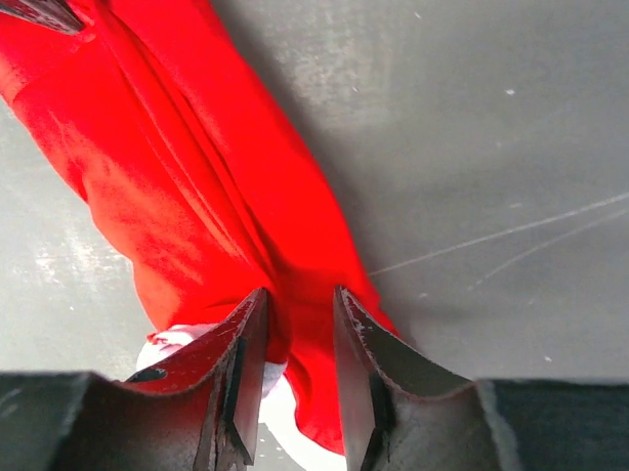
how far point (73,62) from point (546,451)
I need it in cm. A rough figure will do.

17 cm

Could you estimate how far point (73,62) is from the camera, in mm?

144 mm

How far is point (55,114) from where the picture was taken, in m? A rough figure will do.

0.15 m

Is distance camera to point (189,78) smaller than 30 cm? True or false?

True

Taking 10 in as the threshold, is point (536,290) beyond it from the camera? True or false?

False

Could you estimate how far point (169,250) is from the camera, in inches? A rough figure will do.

6 in

